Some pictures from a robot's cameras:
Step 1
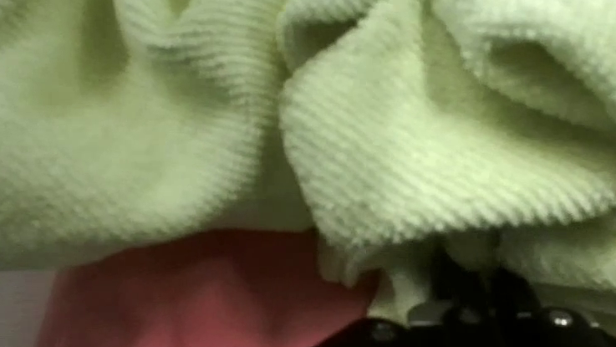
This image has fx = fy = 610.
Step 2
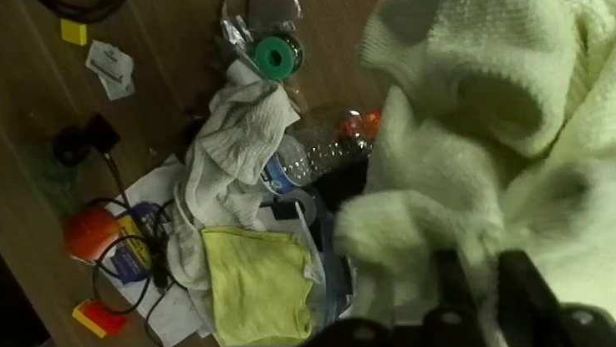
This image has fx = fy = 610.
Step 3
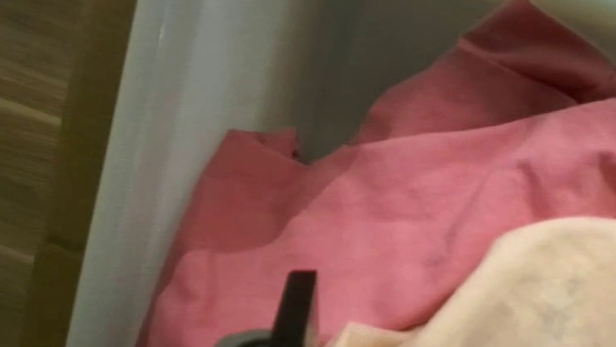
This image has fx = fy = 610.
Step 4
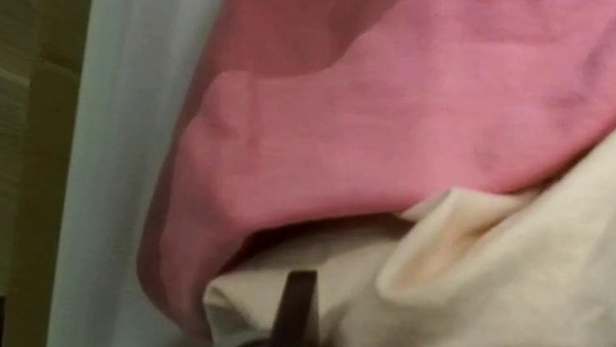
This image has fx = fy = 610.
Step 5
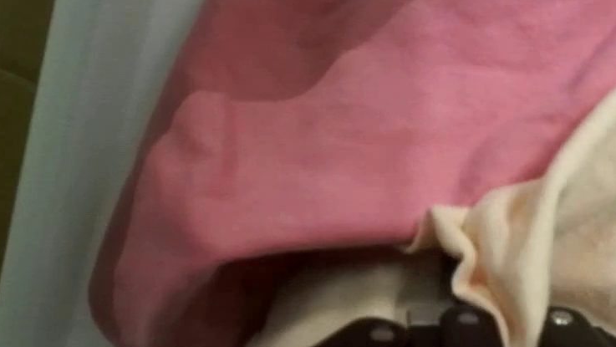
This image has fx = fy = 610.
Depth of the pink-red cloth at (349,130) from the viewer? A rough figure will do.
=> Close to 6 inches.
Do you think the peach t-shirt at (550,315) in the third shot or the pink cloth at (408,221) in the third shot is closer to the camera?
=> Going with the peach t-shirt.
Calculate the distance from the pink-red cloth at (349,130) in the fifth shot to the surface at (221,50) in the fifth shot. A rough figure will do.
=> I'd say 2 inches.
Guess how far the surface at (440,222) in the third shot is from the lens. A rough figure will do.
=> Around 9 inches.
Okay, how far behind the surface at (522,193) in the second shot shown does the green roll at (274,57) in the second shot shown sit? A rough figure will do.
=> Roughly 22 inches.
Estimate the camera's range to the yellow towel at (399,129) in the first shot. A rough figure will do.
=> It's about 5 inches away.
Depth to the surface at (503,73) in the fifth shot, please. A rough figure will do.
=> Depth: 6 inches.
